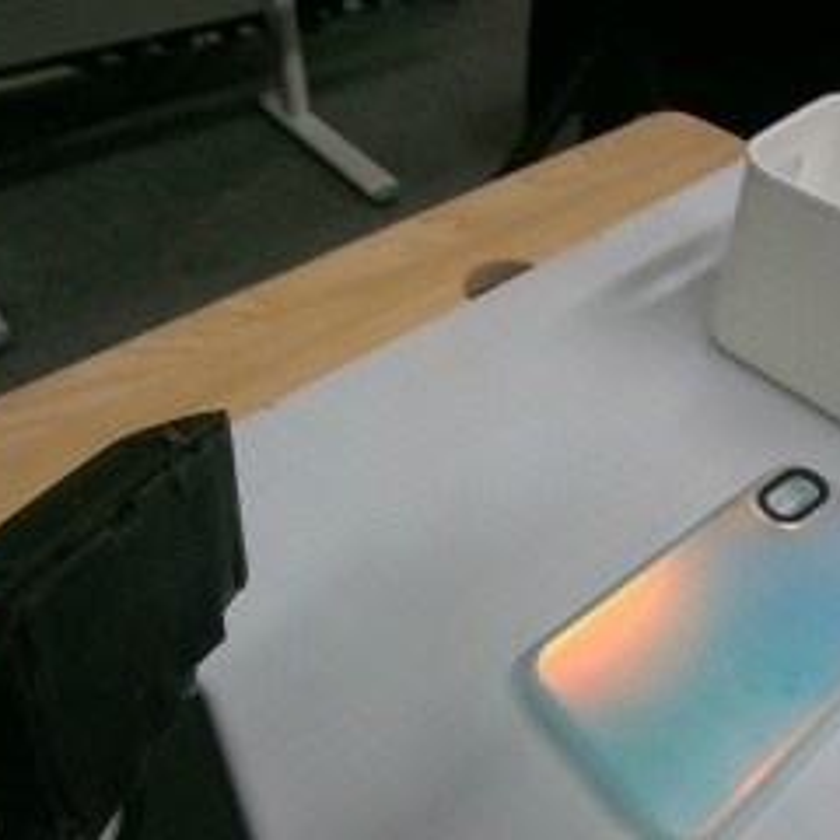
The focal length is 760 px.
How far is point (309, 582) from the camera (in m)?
0.261
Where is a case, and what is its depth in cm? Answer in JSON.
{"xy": [729, 659], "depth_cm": 25.3}
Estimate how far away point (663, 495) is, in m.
0.298
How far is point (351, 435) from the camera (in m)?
0.306
